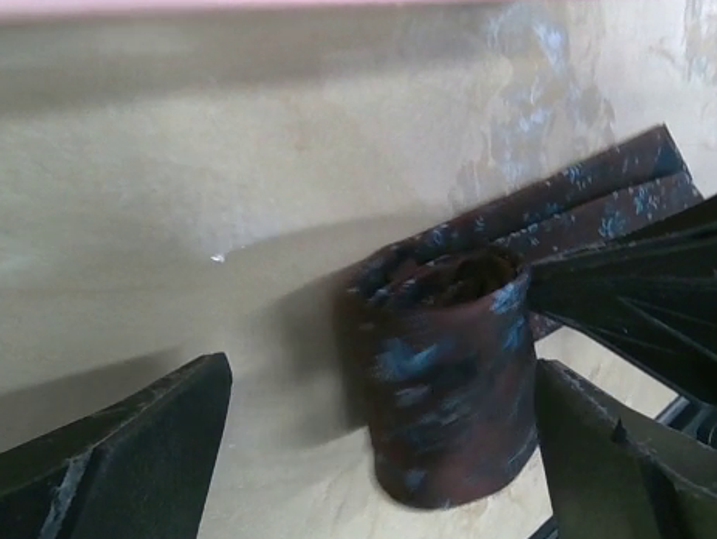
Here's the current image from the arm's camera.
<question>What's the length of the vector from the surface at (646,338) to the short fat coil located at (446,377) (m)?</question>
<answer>0.082 m</answer>
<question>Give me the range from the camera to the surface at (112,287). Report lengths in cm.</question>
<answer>15.1 cm</answer>
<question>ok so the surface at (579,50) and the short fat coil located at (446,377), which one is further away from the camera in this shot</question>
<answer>the surface at (579,50)</answer>
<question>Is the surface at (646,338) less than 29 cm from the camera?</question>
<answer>yes</answer>
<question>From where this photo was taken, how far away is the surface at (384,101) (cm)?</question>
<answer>19.6 cm</answer>
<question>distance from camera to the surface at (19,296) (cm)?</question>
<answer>13.9 cm</answer>
